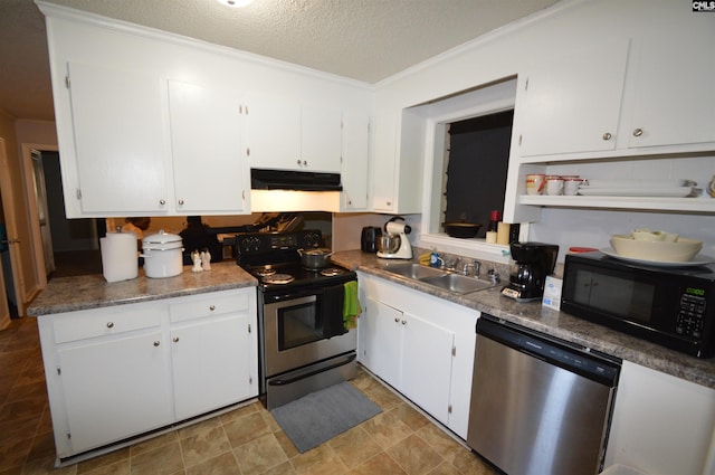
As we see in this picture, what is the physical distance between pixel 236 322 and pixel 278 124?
149cm

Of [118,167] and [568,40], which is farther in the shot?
[118,167]

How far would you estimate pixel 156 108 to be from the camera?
1.98 metres

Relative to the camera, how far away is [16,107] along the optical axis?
11.4 feet

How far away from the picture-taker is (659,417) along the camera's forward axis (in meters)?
1.16

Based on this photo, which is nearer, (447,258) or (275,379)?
(275,379)

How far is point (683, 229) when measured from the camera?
1.52 m

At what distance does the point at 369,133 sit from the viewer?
286 centimetres

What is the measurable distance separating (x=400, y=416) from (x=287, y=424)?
2.53ft

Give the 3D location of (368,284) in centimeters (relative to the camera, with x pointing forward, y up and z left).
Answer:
(254, -38, -9)

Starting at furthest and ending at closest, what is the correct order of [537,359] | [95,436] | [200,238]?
[200,238]
[95,436]
[537,359]

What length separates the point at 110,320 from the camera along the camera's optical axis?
67.6 inches

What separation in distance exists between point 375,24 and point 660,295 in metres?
1.89

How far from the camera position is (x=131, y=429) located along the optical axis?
1844mm

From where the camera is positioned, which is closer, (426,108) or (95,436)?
(95,436)

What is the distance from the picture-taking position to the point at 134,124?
1.92 metres

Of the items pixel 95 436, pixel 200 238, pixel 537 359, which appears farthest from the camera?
pixel 200 238

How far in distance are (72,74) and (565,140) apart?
270 cm

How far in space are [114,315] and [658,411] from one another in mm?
2536

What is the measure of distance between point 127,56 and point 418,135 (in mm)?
2116

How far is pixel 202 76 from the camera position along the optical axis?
2111 mm

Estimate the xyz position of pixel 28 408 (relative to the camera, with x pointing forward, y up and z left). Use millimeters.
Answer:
(2182, -1197, 2304)

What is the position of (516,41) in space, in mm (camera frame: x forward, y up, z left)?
(1781, 1118, -910)
